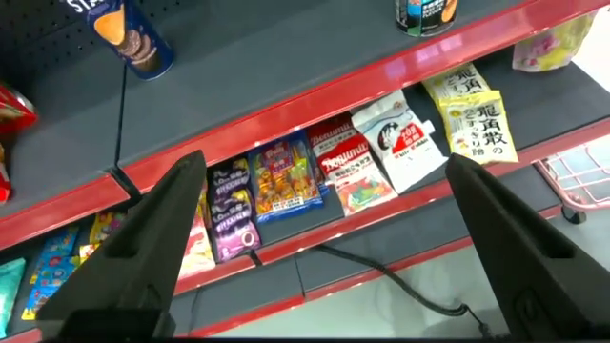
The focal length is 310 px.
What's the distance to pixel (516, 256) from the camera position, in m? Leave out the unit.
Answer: 0.086
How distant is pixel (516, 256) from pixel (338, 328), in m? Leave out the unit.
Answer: 1.111
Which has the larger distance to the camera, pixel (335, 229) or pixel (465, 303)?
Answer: pixel (465, 303)
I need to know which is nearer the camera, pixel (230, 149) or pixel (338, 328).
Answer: pixel (230, 149)
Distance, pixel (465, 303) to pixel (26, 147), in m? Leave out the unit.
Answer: 1.181
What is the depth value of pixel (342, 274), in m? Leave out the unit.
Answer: 1.058
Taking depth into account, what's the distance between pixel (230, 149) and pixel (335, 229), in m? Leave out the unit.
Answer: 0.411
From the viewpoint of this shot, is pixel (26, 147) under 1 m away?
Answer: yes
